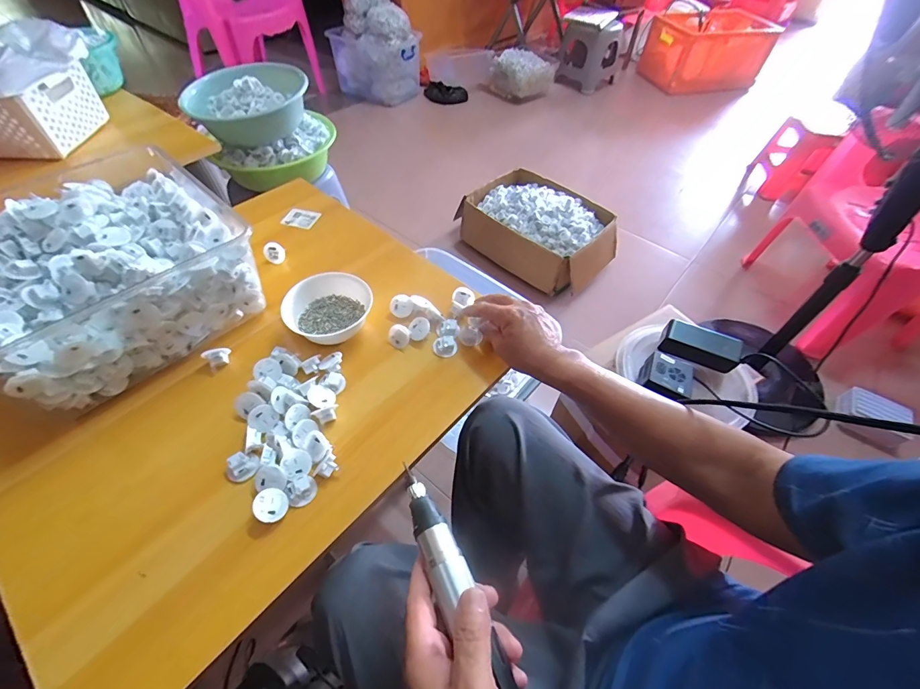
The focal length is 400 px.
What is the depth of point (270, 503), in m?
0.407
